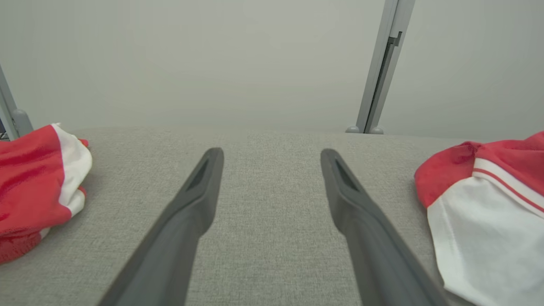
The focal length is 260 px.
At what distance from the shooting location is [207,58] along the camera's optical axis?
641mm

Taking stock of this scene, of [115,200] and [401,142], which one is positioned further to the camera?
[401,142]

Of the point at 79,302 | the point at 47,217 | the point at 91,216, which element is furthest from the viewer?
the point at 91,216

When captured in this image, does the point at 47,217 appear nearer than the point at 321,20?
Yes

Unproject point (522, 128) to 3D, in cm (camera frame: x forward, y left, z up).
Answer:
(71.6, -74.6, 7.1)

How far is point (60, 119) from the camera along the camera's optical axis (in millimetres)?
739

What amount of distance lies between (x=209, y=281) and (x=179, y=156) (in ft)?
0.602

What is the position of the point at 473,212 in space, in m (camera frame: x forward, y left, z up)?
(0.203, -0.163, -0.049)

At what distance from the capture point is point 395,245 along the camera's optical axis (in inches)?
2.51

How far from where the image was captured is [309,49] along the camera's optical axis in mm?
622

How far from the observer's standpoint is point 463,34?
23.23 inches

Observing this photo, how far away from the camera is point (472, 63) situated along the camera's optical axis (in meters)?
0.625

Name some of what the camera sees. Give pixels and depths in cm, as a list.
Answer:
- garment (515, 229): 17.3 cm

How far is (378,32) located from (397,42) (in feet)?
0.191

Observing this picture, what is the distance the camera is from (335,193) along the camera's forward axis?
8.2cm

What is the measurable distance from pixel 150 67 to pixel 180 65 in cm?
7.8

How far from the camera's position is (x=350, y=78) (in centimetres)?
65.9

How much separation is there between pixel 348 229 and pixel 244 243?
16.3cm
